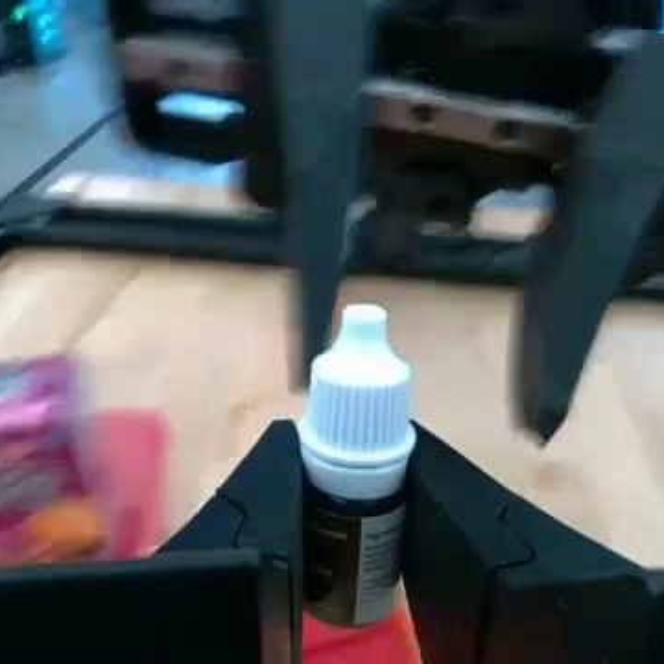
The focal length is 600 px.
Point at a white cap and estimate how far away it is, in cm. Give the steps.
Pixel: (355, 426)
Edge pixels: (355, 305), (355, 498)
Apparent span = 498 - 305 = 193 px
Actual span ~ 2.8 cm
Depth = focal length * actual span / apparent span = 600 * 2.8 / 193 = 8.7 cm
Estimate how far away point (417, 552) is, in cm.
8.1
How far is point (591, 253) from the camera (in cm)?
10.2
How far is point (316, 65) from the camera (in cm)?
11.9
